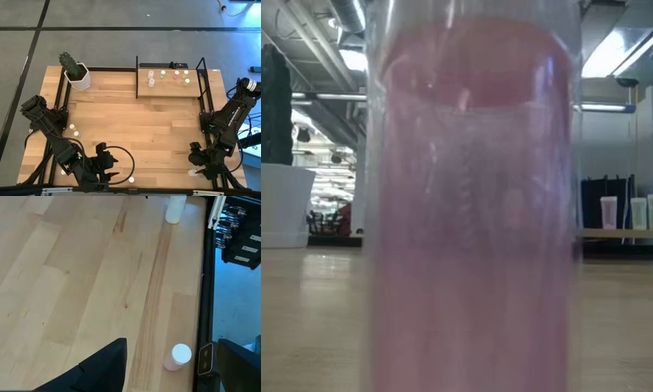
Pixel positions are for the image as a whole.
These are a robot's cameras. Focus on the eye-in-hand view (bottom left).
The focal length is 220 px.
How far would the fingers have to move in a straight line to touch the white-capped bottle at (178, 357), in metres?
roughly 0.182 m
